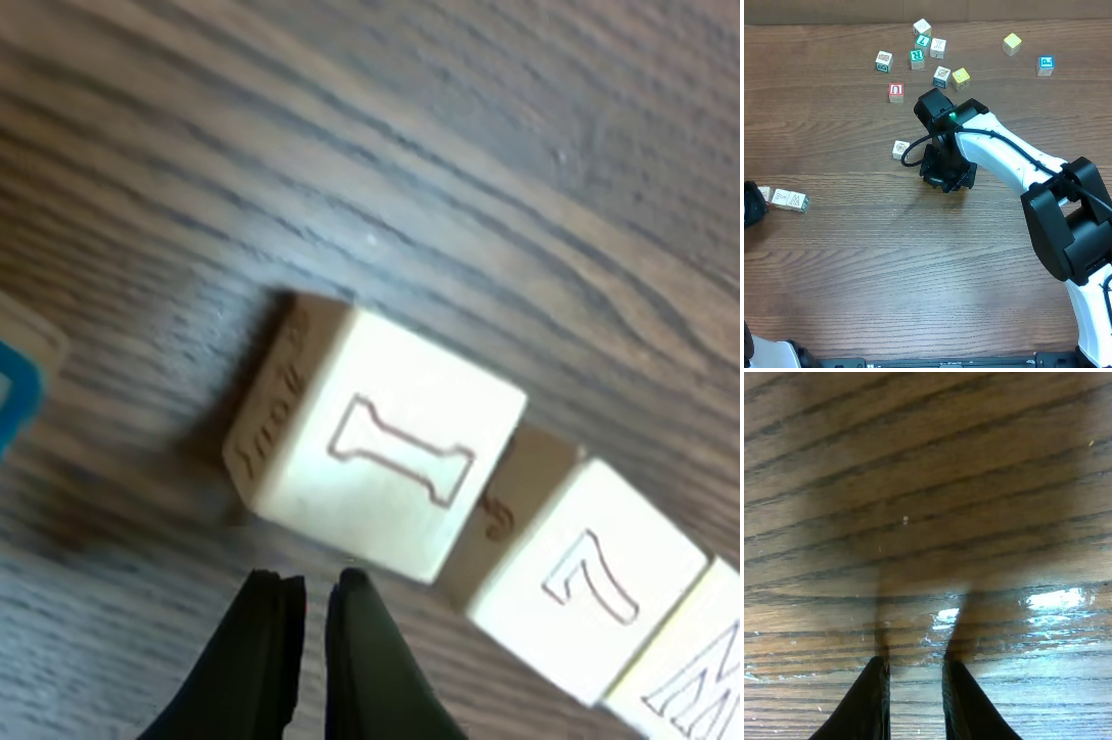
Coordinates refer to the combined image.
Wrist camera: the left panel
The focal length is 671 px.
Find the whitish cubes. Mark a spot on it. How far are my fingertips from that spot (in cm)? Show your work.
Where the fingertips would meet: at (283, 607), depth ≈ 9.5 cm
Whitish cubes: at (535, 564), depth ≈ 9.5 cm
Forward = object depth − fingertip depth = 9.5 − 9.5 = 0.0 cm
Right of the fingertips ≈ 3.6 cm
Down from the fingertips ≈ -0.6 cm
Straight-line distance = √(forward² + right² + down²) = √(0.0² + 3.6² + (-0.6)²) = 3.6 cm
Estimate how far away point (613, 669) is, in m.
0.100
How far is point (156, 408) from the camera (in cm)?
11.1
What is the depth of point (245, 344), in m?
0.112
